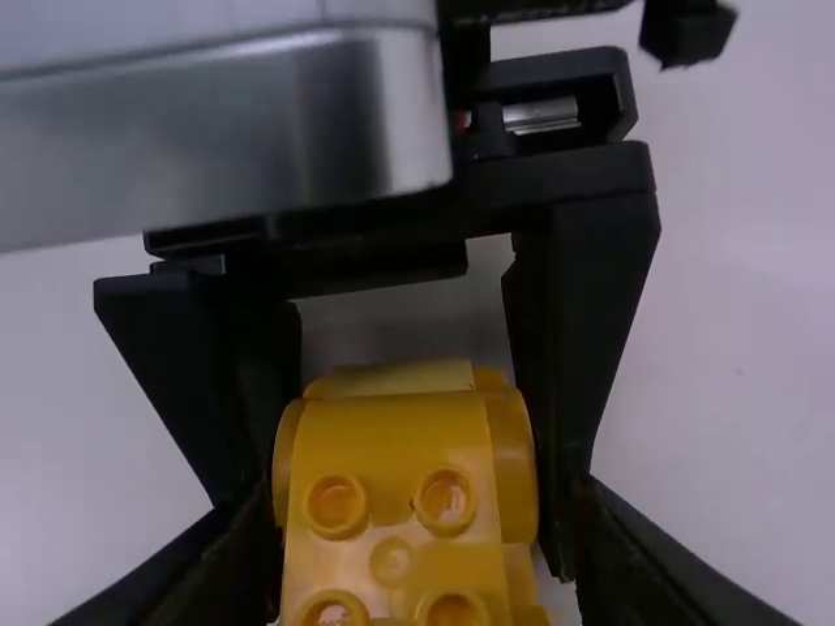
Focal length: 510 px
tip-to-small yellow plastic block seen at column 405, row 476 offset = 0.3 cm to the left, then 1.3 cm up, then 0.6 cm back.
